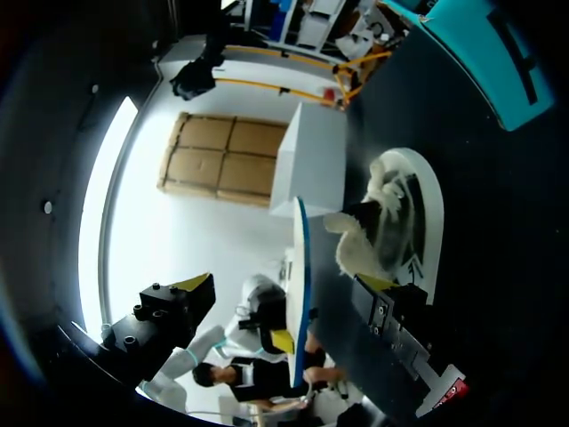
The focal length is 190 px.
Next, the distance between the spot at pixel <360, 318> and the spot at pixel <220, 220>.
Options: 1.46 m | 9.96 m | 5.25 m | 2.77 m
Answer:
1.46 m
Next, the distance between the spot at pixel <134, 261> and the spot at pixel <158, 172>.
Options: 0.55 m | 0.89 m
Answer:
0.89 m
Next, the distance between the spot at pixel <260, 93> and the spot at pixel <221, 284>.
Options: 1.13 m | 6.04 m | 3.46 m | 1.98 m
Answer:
1.98 m
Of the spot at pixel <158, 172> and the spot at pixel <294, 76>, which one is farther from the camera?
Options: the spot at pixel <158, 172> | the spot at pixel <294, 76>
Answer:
the spot at pixel <294, 76>
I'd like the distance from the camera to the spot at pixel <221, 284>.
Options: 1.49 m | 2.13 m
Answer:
1.49 m
